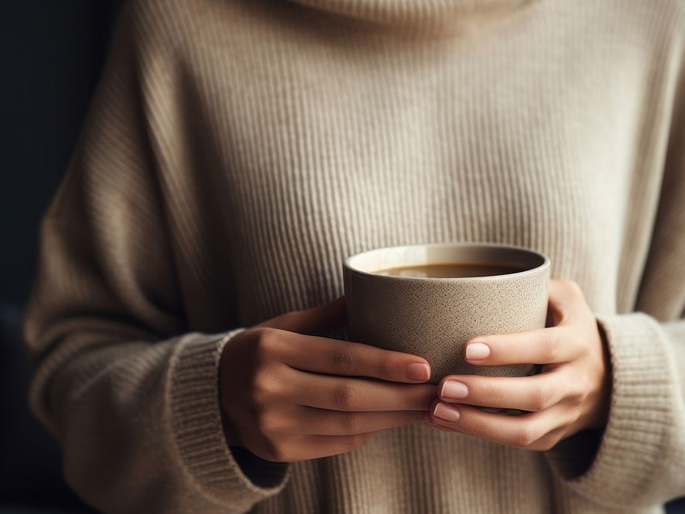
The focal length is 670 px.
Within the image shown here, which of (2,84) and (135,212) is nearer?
(135,212)

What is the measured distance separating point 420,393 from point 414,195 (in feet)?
0.90

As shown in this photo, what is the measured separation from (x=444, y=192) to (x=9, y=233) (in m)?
1.84

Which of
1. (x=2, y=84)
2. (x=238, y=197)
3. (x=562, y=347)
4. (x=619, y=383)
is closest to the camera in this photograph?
(x=562, y=347)

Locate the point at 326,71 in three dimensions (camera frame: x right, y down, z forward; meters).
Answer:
(-0.02, -0.20, 0.71)

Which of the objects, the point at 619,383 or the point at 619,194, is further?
the point at 619,194

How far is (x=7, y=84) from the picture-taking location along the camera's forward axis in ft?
6.70

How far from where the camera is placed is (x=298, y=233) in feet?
2.15

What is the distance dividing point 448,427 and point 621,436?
0.22m

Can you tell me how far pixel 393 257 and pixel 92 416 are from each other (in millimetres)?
400

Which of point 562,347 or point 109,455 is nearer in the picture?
point 562,347

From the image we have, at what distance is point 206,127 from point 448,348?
410mm

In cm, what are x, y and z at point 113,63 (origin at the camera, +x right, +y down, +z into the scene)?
(-26, -22, 77)

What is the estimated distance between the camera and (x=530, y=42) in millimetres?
718

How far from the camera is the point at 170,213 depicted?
0.75m

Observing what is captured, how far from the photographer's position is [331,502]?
66 cm

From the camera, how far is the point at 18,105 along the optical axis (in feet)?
6.70

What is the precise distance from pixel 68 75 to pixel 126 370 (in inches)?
65.6

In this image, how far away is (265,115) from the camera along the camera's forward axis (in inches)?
27.8

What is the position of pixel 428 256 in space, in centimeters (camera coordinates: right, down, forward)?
(7, 0, 53)

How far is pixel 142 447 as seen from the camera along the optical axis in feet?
2.14

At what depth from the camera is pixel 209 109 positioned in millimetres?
719

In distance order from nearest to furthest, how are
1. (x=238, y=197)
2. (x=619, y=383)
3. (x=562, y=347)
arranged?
(x=562, y=347), (x=619, y=383), (x=238, y=197)
